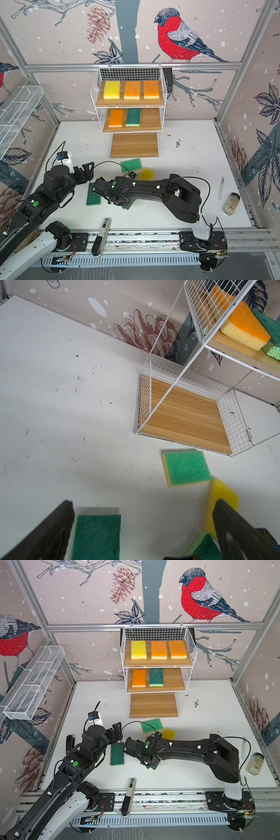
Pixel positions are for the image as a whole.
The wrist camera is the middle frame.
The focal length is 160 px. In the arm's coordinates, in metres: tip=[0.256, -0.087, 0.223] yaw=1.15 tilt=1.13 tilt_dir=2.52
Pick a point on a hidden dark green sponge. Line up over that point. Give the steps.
Hidden dark green sponge: pixel (206, 547)
Spot straight below the gripper: (90, 526)
Error right in the picture ≈ 0.211 m
Error up in the picture ≈ -0.029 m
Picture right, in the arm's axes = (cos(yaw), sin(yaw)) = (cos(1.15), sin(1.15)) = (0.408, 0.913)
Picture up, in the arm's axes = (-sin(yaw), cos(yaw)) = (-0.913, 0.408)
Move = error right × picture right + error up × picture up = 0.211 × (0.408, 0.913) + (-0.029) × (-0.913, 0.408) = (0.113, 0.181) m
Target = tip + move = (0.256, -0.087) + (0.113, 0.181) = (0.369, 0.094) m
Distance to move = √(0.113² + 0.181²) = 0.213 m
Lined up already (within 0.02 m)? 0.213 ≥ 0.02, so no
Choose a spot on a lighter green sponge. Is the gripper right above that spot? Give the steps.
Lighter green sponge: pixel (187, 468)
Spot straight below the gripper: (90, 526)
Error right in the picture ≈ 0.198 m
Error up in the picture ≈ 0.106 m
Picture right, in the arm's axes = (cos(yaw), sin(yaw)) = (cos(1.15), sin(1.15)) = (0.408, 0.913)
Picture up, in the arm's axes = (-sin(yaw), cos(yaw)) = (-0.913, 0.408)
Move = error right × picture right + error up × picture up = 0.198 × (0.408, 0.913) + 0.106 × (-0.913, 0.408) = (-0.016, 0.224) m
Target = tip + move = (0.256, -0.087) + (-0.016, 0.224) = (0.240, 0.137) m
Distance to move = √((-0.016)² + 0.224²) = 0.225 m
Lined up (within 0.02 m)? 0.225 ≥ 0.02, so no
